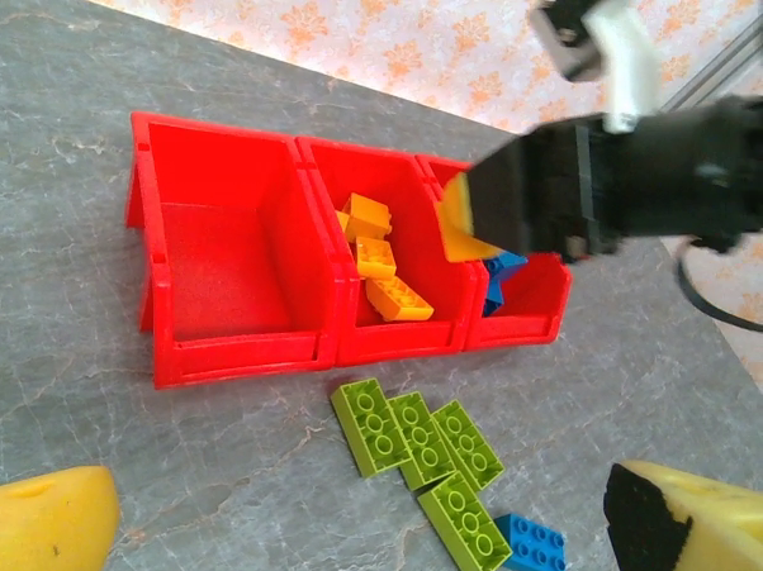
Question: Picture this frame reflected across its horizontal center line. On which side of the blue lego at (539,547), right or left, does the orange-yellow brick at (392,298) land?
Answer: Left

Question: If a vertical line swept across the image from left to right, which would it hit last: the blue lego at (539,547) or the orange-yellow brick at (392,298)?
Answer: The blue lego

